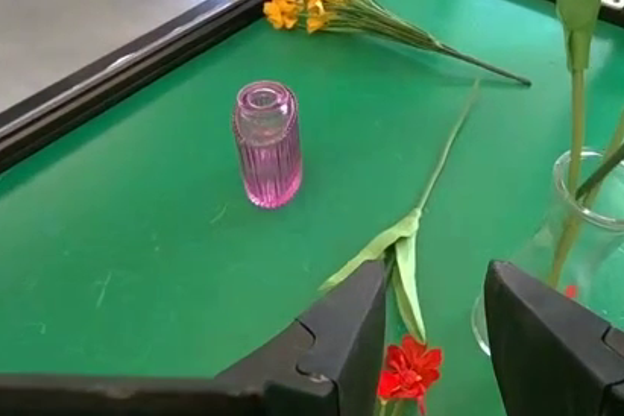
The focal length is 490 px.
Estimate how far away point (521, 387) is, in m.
0.084
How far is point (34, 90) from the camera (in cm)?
179.3
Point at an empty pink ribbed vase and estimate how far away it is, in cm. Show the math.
Position in the image: (266, 149)
Opposite edges: (262, 80), (272, 208)
Size in the image = √((272 − 262)² + (208 − 80)²) = 128 px
Actual size ≈ 9.5 cm
Depth = focal length × actual size ÷ size in the image = 490 × 9.5 ÷ 128 = 36.4 cm
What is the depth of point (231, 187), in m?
0.393
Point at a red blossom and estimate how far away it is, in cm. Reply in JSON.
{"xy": [409, 374], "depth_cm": 27.8}
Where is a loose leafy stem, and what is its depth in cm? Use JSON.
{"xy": [416, 210], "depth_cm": 38.6}
